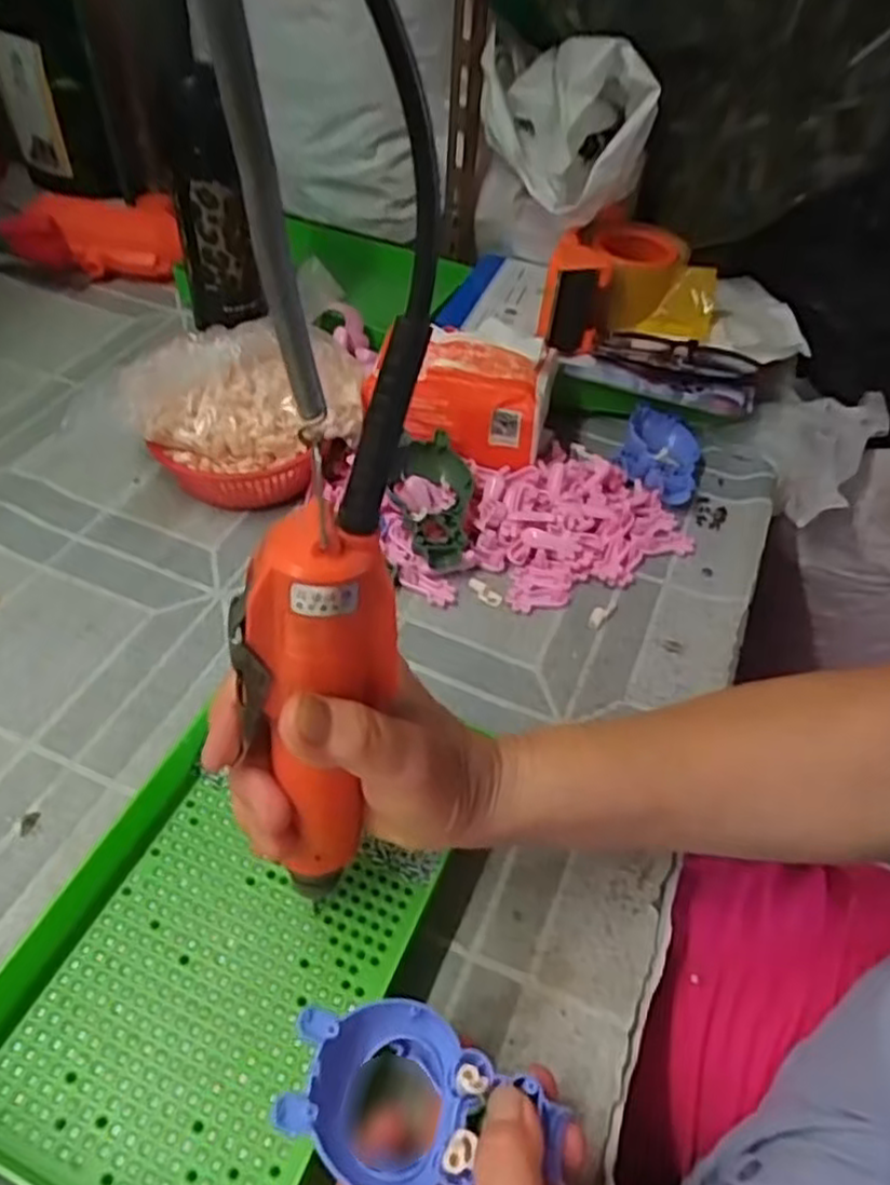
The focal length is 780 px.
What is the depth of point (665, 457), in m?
0.576
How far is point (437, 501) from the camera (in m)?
0.510
